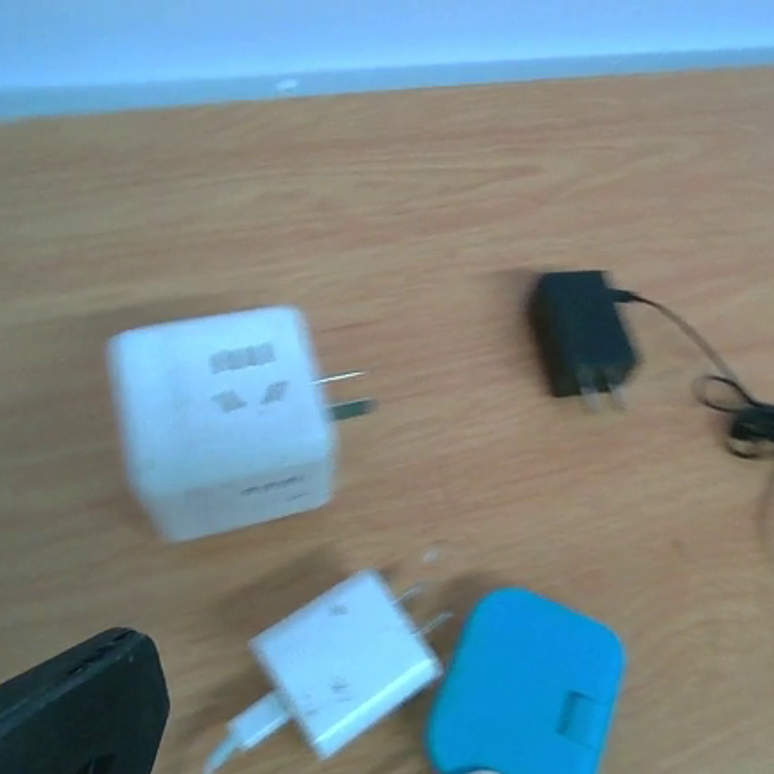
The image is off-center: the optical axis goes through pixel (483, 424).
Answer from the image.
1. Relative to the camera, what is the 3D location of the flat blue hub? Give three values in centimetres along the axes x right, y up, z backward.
(1.4, -8.9, -22.7)
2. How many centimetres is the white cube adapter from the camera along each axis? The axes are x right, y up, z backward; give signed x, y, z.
(-7.7, 0.1, -20.6)
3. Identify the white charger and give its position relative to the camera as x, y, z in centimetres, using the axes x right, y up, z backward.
(-4.2, -7.2, -21.1)
